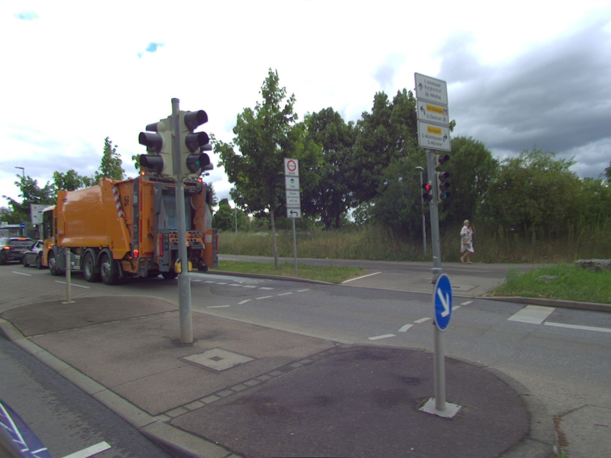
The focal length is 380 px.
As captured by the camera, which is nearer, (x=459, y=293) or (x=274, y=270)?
(x=459, y=293)

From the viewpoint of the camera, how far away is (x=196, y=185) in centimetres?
1238

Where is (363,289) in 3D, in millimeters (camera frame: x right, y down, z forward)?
(1562, 1581, 10244)

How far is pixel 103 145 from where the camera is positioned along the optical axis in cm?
2608

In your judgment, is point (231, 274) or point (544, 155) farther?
point (544, 155)

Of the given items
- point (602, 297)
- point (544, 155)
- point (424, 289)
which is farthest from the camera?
point (544, 155)

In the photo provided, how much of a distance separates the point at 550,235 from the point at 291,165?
35.4ft

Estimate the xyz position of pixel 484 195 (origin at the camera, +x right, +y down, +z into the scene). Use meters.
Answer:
(7.95, -1.41, 16.78)

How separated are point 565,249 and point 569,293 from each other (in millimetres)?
7826

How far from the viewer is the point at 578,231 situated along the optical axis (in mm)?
14622

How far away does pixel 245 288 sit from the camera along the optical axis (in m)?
10.8

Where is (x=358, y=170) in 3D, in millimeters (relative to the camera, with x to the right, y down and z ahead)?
(3212, -3425, 23048)

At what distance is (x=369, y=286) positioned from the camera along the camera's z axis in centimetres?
1051

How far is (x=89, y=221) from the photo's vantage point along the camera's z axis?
1311 cm

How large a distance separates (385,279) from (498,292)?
359 centimetres

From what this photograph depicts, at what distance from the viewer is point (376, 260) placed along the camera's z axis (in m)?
17.6

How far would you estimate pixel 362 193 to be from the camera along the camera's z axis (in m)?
27.5

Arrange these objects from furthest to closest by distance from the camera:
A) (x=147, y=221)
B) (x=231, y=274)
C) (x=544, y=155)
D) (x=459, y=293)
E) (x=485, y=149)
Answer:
1. (x=485, y=149)
2. (x=544, y=155)
3. (x=231, y=274)
4. (x=147, y=221)
5. (x=459, y=293)

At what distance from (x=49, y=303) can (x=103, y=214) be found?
3.95 meters

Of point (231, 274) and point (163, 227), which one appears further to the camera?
point (231, 274)

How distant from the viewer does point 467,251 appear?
14718 millimetres

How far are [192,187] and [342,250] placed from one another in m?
9.35

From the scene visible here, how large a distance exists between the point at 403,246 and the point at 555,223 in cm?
603
